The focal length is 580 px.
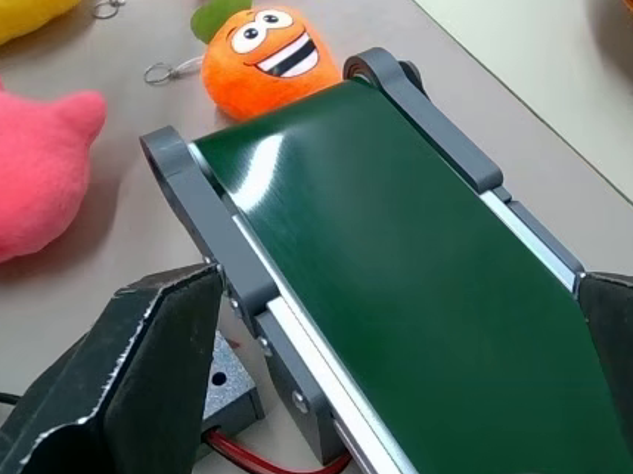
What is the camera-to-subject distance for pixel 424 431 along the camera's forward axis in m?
0.162

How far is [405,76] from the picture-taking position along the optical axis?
257 mm

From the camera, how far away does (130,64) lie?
359 mm

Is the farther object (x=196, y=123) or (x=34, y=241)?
(x=196, y=123)

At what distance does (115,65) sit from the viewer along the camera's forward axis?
0.358 m

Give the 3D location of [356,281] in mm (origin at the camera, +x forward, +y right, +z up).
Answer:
(194, 14, -15)

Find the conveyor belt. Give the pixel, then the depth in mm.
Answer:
(405, 300), 190 mm

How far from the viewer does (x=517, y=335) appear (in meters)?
0.180

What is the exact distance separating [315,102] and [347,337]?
4.44 inches

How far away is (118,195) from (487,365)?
7.95 inches

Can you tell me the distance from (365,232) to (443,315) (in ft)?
0.136

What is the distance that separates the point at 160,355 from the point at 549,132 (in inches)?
12.04

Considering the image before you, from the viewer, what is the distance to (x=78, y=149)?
275 mm

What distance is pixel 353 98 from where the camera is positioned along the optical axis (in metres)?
0.252

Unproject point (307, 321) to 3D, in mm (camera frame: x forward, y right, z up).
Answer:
(186, -3, -27)

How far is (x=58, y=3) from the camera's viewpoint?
0.365 meters

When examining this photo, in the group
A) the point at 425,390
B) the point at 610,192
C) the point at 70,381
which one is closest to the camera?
the point at 70,381

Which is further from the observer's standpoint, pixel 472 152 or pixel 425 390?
pixel 472 152
